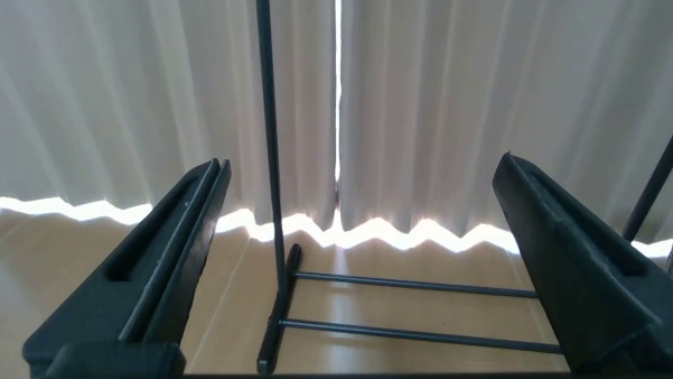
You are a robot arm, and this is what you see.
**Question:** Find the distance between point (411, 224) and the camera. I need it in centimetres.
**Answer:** 111.8 centimetres.

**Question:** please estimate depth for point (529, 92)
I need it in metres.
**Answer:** 0.892 metres.

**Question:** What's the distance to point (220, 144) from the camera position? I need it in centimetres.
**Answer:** 106.0 centimetres.

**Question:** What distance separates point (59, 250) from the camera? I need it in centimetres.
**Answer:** 111.2 centimetres.

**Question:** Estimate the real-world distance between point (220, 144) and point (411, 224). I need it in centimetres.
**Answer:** 62.5 centimetres.

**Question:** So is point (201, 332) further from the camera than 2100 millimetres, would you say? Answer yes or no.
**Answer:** No.

